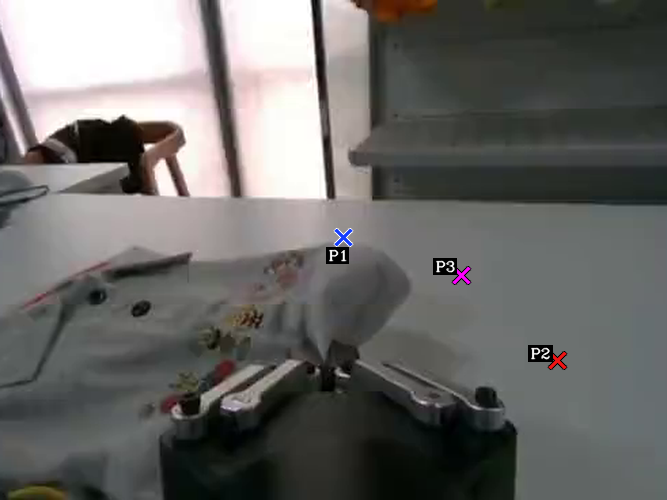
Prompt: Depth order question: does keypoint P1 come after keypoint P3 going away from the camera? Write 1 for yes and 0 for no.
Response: 1

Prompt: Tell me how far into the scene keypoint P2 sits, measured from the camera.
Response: 260mm.

